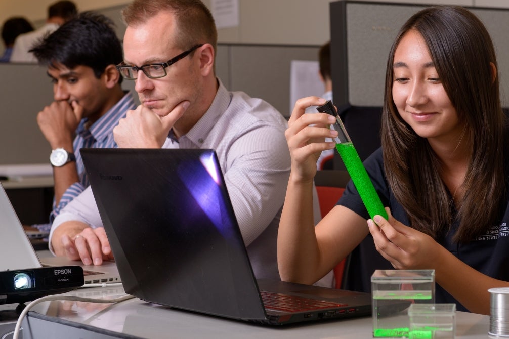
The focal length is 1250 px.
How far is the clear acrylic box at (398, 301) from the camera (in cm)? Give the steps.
Edge pixels: (403, 270), (403, 337)
Physical span ≈ 8.9 cm
Span in the image = 337 − 270 = 67 px
Depth = focal length × physical span / span in the image = 1250 × 8.9 / 67 = 166.0 cm
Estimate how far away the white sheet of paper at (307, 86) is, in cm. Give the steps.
Edge pixels: (291, 61), (290, 112)
Physical span ≈ 23.9 cm
Span in the image = √((291 − 290)² + (112 − 61)²) = 51 px
Depth = focal length × physical span / span in the image = 1250 × 23.9 / 51 = 585.8 cm
